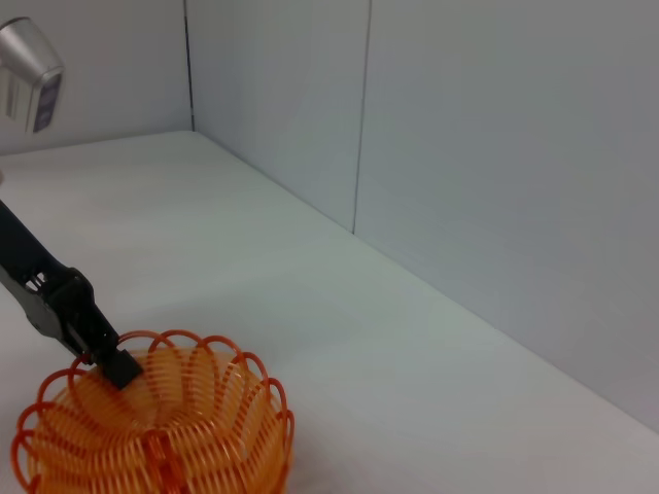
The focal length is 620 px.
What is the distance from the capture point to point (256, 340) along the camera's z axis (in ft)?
1.569

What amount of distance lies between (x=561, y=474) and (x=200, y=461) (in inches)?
8.44

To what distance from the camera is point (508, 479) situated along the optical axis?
0.374m

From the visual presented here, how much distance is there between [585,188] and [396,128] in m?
0.183

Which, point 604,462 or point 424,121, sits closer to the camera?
point 604,462

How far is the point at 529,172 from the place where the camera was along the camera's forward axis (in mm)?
438

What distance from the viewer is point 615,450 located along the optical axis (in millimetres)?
400

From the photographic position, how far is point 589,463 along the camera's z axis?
38.9 centimetres

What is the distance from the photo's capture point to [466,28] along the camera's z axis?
448 mm

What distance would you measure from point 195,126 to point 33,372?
0.535 metres

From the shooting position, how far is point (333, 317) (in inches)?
20.10

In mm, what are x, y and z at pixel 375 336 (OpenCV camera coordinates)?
(31, 69, 492)

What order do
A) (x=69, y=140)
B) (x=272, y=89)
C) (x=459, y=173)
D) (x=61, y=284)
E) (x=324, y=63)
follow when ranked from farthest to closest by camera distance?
(x=69, y=140) > (x=272, y=89) > (x=324, y=63) > (x=459, y=173) > (x=61, y=284)

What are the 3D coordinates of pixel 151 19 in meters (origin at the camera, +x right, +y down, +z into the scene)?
(-0.237, -0.296, 0.810)

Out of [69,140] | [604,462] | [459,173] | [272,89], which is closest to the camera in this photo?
[604,462]

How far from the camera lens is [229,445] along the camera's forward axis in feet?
1.195

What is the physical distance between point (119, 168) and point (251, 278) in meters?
0.310

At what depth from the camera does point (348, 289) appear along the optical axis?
0.551 metres

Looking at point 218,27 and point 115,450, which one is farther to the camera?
point 218,27

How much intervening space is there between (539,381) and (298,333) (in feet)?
0.598

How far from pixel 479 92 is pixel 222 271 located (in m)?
0.270

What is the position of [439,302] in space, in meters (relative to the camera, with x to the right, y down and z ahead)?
(0.089, 0.047, 0.540)
